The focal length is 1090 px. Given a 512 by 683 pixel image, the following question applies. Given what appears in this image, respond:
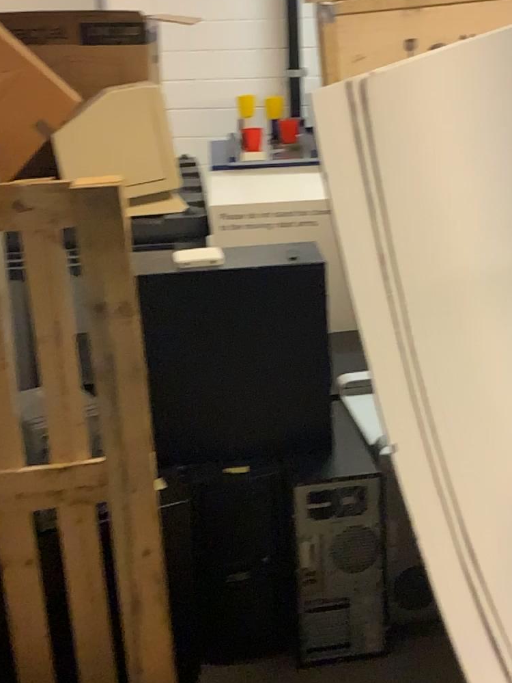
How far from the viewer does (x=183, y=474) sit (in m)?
2.48

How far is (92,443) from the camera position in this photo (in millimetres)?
2254

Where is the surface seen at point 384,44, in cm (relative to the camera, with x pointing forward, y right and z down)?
(358, 43, -100)

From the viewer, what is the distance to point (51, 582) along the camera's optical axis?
2.26 metres

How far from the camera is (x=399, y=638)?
265 cm

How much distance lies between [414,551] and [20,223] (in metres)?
1.24

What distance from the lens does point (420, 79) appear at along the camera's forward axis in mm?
2442

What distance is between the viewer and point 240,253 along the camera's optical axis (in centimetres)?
251

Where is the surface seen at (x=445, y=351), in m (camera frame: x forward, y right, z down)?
(2.47, 0.43, 0.02)

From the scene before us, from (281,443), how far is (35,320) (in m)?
0.72

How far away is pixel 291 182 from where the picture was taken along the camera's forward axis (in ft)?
11.8

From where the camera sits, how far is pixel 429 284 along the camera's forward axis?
7.89 ft

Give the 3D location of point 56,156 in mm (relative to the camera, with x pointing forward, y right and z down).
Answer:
(3428, -628, -582)

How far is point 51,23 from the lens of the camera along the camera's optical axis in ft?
12.6
